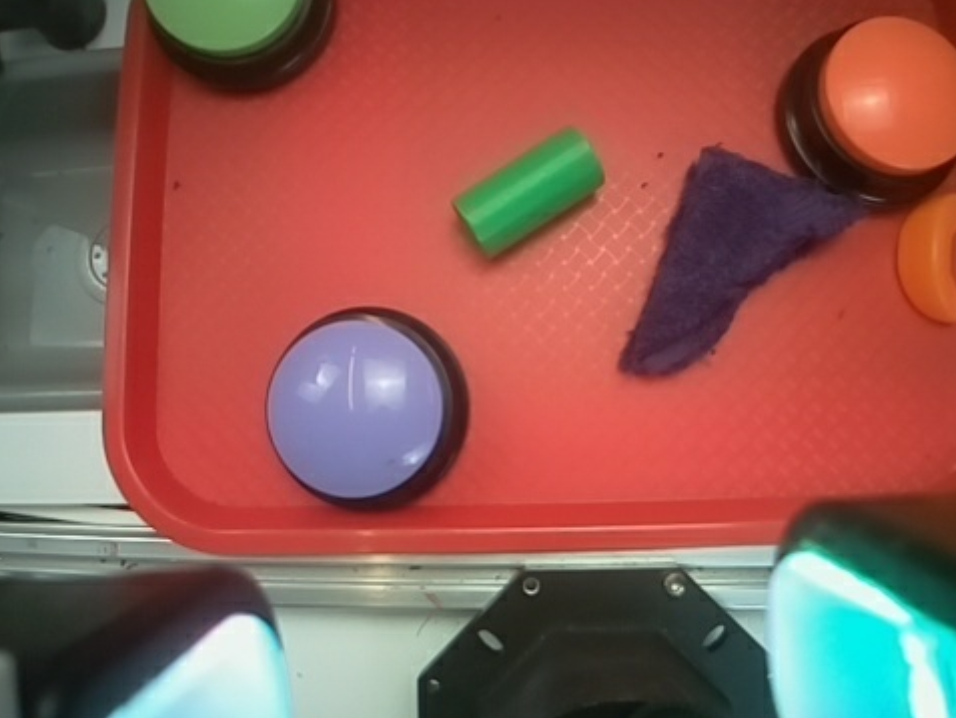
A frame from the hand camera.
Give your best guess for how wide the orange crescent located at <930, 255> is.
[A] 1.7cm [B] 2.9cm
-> B
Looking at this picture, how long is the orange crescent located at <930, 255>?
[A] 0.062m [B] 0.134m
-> A
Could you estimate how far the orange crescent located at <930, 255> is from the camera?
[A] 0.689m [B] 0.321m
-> B
